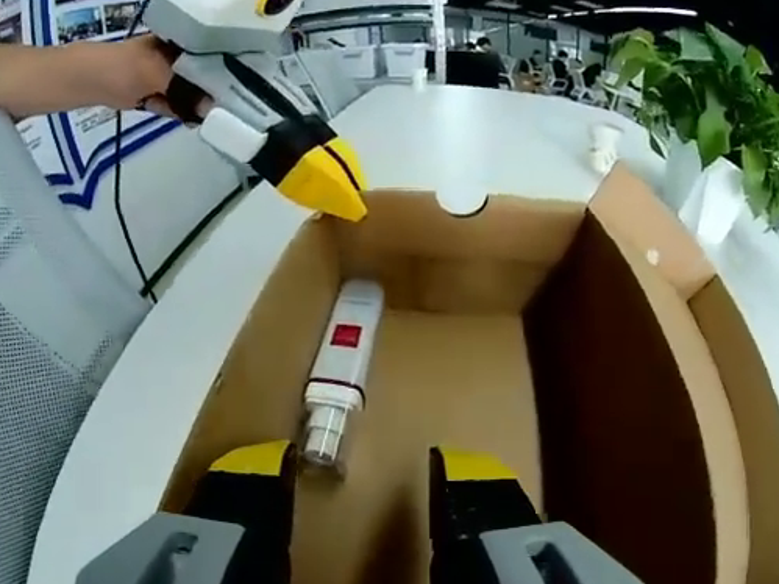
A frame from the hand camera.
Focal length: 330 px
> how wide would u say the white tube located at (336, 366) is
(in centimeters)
2.8 cm
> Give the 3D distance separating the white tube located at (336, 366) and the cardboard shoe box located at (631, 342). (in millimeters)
139 mm
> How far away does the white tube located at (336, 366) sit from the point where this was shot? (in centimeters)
16.3 cm
